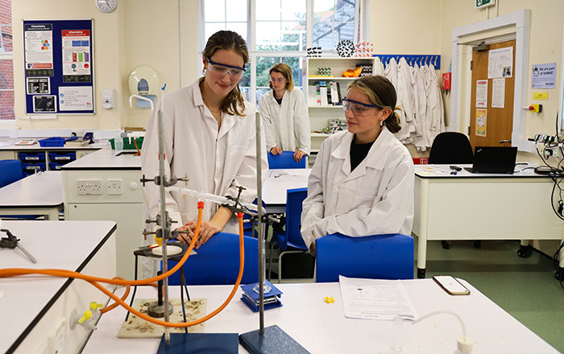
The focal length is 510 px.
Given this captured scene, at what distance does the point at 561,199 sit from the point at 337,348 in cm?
295

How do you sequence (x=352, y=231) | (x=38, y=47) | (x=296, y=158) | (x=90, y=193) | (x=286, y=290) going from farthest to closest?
(x=38, y=47)
(x=296, y=158)
(x=90, y=193)
(x=352, y=231)
(x=286, y=290)

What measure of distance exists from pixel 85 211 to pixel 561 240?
11.2 feet

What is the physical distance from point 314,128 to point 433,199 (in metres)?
3.00

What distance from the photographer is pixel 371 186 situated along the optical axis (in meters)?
2.21

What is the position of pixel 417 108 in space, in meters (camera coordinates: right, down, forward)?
(1.63, -0.83, 6.13)

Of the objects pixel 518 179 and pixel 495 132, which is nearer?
pixel 518 179

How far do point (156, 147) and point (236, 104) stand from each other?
1.21 feet

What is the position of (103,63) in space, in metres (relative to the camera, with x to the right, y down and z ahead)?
(-2.13, -1.35, 6.11)

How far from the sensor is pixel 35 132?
620 cm

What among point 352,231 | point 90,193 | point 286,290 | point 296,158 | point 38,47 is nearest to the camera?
point 286,290

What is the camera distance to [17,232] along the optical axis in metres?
1.51

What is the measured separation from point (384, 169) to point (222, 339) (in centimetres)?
116

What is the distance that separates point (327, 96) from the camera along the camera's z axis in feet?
20.3

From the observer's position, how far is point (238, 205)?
1324 millimetres

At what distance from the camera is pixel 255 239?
1829 mm

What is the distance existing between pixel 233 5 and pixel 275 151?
2988mm

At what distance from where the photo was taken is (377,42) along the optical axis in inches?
248

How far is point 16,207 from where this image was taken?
9.73 feet

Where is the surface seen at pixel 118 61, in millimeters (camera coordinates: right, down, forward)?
(-1949, -1381, 6105)

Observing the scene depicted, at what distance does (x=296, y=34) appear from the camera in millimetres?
6570

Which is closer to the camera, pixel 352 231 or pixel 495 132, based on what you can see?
pixel 352 231
